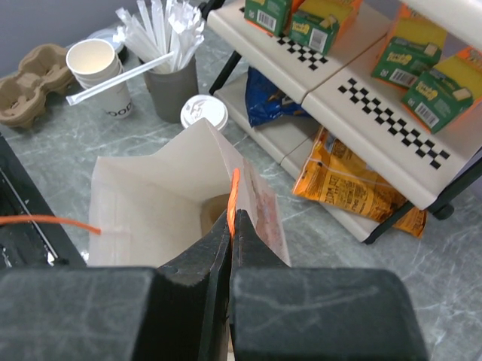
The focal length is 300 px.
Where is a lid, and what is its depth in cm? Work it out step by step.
Location: (199, 107)
Endpoints: (182, 110), (227, 114)
Span in the image = sqrt((227 - 182)^2 + (114 - 110)^2) = 45 px
True span ≈ 8.5 cm
Depth = focal length * true span / span in the image = 300 * 8.5 / 45 = 56.7 cm
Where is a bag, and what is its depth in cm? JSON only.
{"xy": [335, 178], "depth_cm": 58.3}
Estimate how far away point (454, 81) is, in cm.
38.4
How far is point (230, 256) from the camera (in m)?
0.095
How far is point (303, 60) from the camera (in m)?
0.477
